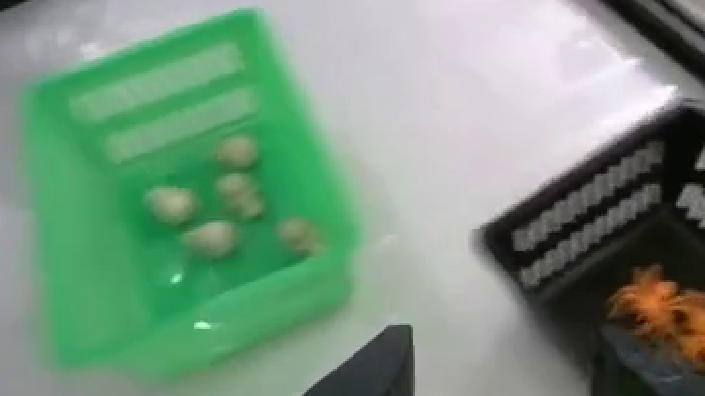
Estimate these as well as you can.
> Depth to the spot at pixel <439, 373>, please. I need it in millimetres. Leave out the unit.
252
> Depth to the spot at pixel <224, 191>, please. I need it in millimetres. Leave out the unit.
314
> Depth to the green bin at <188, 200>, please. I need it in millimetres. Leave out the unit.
317
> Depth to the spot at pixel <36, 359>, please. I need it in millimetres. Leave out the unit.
295
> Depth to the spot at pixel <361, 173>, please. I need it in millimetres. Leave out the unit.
322
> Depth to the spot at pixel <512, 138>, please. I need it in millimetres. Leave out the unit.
317
